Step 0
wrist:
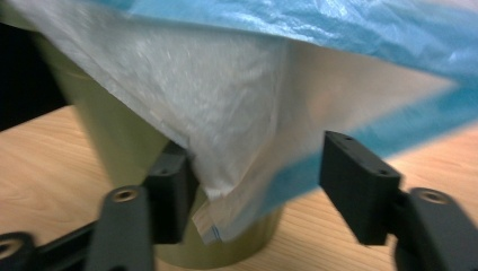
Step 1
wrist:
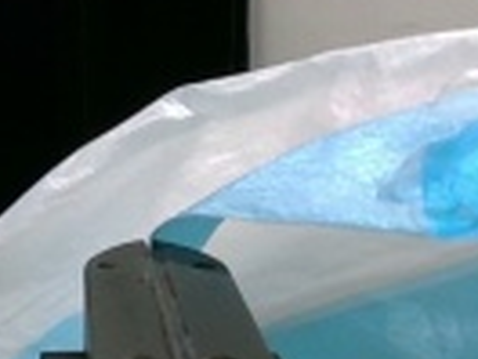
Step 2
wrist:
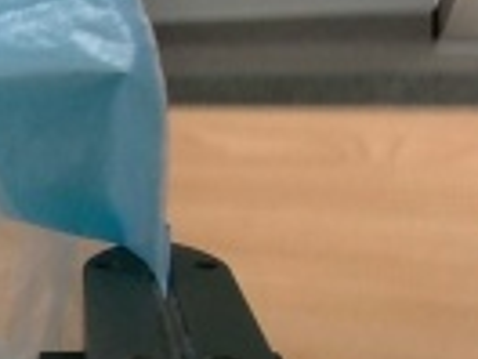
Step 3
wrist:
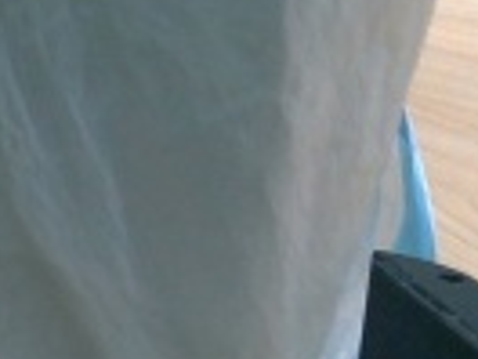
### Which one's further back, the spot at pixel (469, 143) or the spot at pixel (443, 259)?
spot at pixel (469, 143)

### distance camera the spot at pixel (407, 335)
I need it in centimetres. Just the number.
9.6

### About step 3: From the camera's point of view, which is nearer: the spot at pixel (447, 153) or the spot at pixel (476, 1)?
spot at pixel (447, 153)

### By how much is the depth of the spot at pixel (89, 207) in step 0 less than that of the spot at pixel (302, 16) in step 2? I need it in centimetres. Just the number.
164.6

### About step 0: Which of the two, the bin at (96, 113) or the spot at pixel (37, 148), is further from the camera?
spot at pixel (37, 148)

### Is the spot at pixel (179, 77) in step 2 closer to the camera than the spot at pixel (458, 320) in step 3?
no

